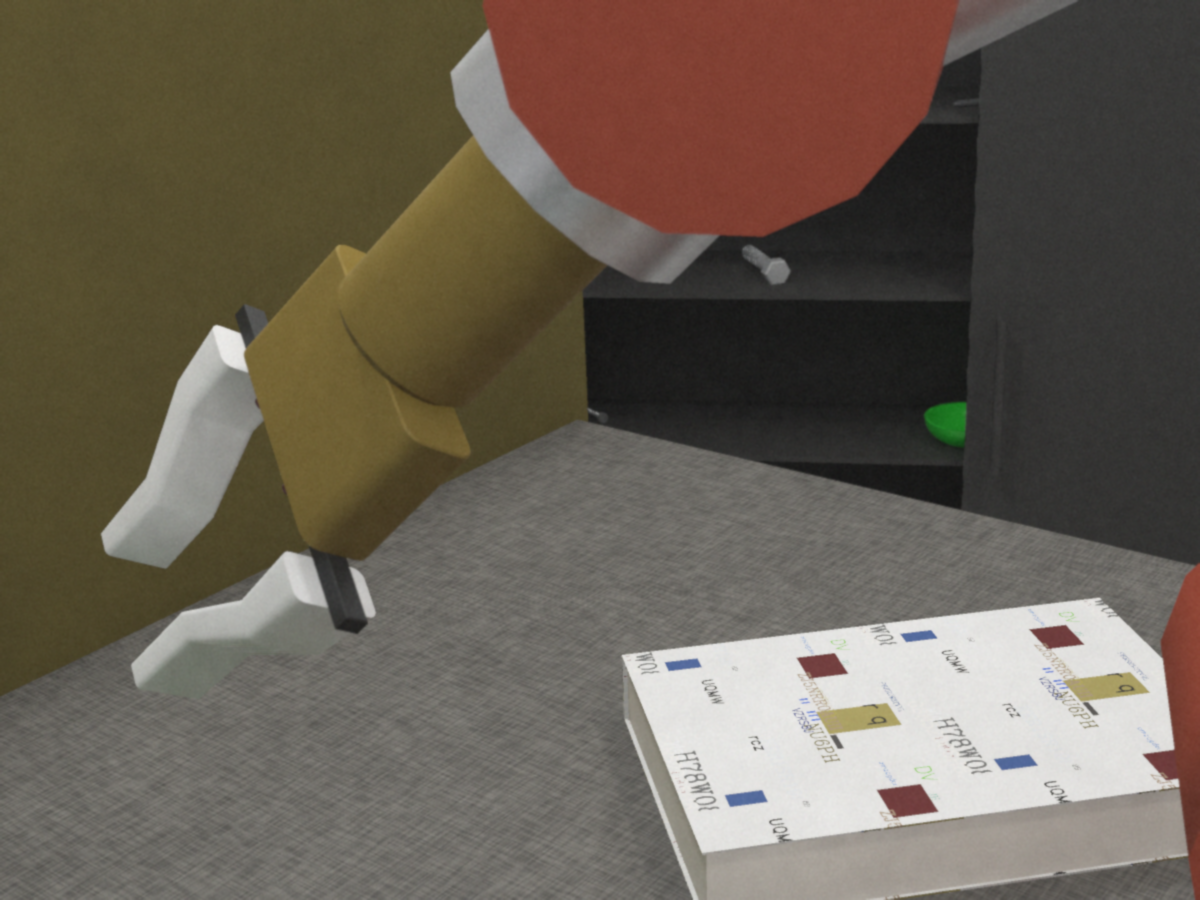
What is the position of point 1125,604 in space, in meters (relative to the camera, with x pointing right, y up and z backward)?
(0.276, -0.081, -0.892)

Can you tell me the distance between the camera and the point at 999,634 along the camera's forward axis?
79.4 centimetres

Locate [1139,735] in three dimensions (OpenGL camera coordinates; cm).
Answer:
(22.5, -11.9, -70.7)

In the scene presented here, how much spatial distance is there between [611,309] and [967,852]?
4.348 feet

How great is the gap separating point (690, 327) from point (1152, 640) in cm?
112.2

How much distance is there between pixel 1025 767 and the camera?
27.07 inches

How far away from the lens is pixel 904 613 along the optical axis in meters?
0.89

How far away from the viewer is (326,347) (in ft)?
1.59

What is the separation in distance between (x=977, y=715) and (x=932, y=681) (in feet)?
0.11

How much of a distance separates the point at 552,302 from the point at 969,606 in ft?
1.65

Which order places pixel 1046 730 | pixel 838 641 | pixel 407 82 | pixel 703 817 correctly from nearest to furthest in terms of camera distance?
pixel 703 817 → pixel 1046 730 → pixel 838 641 → pixel 407 82

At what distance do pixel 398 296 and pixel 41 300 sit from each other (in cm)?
42.7

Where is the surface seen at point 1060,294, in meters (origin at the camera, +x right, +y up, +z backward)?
(0.453, 0.153, -1.671)

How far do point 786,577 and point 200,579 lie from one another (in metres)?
0.32

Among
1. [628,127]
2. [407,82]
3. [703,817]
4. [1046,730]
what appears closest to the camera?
[628,127]

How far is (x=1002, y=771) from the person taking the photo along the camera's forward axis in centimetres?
68.6

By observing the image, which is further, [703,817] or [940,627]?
[940,627]

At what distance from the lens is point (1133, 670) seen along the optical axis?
758 mm

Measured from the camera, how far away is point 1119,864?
0.68 m

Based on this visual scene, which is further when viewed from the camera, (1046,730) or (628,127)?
(1046,730)

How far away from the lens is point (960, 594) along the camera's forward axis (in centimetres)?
91.0

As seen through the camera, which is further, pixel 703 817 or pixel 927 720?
pixel 927 720

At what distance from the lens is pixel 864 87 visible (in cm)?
37.3
